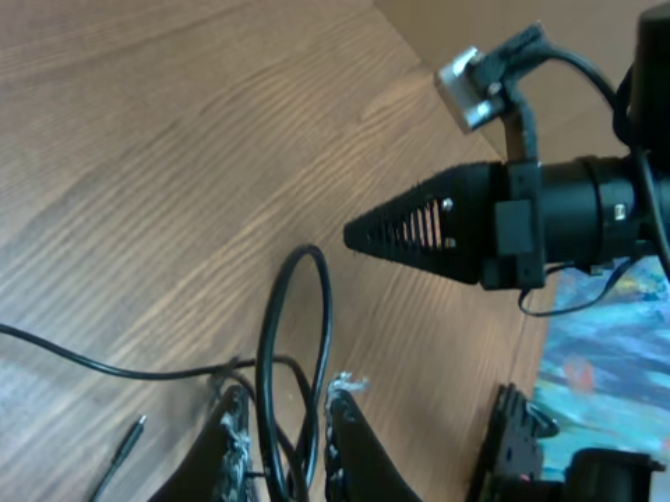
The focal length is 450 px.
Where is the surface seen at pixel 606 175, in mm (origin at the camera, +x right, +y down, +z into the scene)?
(141, -40, 247)

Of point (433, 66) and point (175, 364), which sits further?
point (433, 66)

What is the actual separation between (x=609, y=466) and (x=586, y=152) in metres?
0.540

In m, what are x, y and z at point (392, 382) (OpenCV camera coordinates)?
(0.060, 0.139, 0.483)

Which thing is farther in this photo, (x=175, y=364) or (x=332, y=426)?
(x=175, y=364)

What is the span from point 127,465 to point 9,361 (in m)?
0.107

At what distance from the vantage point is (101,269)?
0.342 meters

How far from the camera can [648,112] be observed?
233 millimetres

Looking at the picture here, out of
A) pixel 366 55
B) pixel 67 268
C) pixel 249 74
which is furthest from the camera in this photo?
pixel 366 55

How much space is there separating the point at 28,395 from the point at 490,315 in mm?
541

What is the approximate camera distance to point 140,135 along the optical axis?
407 mm

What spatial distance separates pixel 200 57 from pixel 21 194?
9.92 inches

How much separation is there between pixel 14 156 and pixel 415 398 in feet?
1.438

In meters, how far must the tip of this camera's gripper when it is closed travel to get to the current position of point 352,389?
0.368

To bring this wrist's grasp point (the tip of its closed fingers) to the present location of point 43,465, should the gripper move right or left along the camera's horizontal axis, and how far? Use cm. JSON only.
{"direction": "left", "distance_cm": 17.8}

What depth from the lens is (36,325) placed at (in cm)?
30.1

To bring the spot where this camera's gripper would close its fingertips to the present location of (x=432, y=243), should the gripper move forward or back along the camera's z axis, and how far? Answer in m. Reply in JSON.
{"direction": "forward", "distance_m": 0.181}

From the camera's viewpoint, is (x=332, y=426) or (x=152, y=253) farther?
(x=152, y=253)

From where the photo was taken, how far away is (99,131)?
1.258 ft

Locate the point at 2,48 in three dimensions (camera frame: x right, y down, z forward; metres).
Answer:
(-0.280, -0.171, 0.357)

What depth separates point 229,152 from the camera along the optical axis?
46.4 centimetres

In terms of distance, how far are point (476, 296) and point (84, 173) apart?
1.635 feet

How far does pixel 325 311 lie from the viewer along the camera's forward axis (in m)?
0.453

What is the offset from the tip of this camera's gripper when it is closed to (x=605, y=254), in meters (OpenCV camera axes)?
(0.153, -0.032, 0.159)

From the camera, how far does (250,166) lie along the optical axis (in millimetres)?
474

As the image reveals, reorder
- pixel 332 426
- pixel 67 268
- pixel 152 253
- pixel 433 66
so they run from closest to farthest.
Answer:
pixel 332 426, pixel 67 268, pixel 152 253, pixel 433 66

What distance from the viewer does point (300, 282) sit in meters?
0.458
